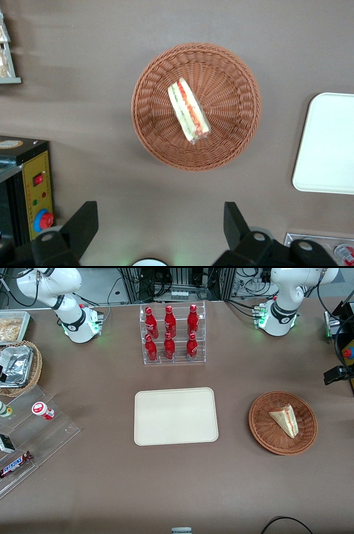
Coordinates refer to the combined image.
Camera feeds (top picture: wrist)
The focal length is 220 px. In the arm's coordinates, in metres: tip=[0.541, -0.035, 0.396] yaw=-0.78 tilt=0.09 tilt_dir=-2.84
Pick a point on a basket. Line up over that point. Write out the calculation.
Basket: at (235, 94)
Spot straight below the gripper: (179, 118)
Error right in the picture ≈ 0.136 m
Error up in the picture ≈ 0.060 m
Picture right, in the arm's axes = (cos(yaw), sin(yaw)) = (cos(-0.78), sin(-0.78)) = (0.711, -0.703)
Picture up, in the arm's axes = (-sin(yaw), cos(yaw)) = (0.703, 0.711)
Move = error right · picture right + error up · picture up = 0.136 · (0.711, -0.703) + 0.060 · (0.703, 0.711) = (0.139, -0.053) m
Goal = tip + move = (0.541, -0.035) + (0.139, -0.053) = (0.680, -0.088) m
Distance to move = √(0.139² + (-0.053)²) = 0.149 m
Lined up before moving (within 0.02 m)? 0.149 ≥ 0.02, so no
